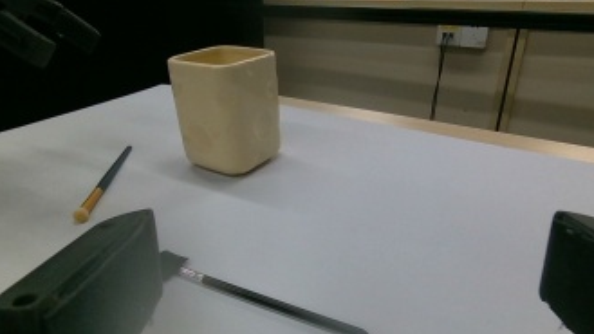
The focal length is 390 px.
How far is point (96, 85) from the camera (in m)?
0.965
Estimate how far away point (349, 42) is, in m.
1.572
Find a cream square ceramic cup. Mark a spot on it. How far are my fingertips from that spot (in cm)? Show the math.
Where the fingertips would meet: pixel (344, 226), depth ≈ 11.2 cm
Cream square ceramic cup: pixel (222, 74), depth ≈ 33.6 cm
Ahead = object depth - fingertip depth = 33.6 - 11.2 = 22.4 cm
Right of the fingertips ≈ -8.6 cm
Down from the fingertips ≈ -11.3 cm
Total distance = √(ahead² + right² + down²) = √(22.4² + (-8.6)² + (-11.3)²) = 26.5 cm
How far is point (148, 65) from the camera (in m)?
1.084
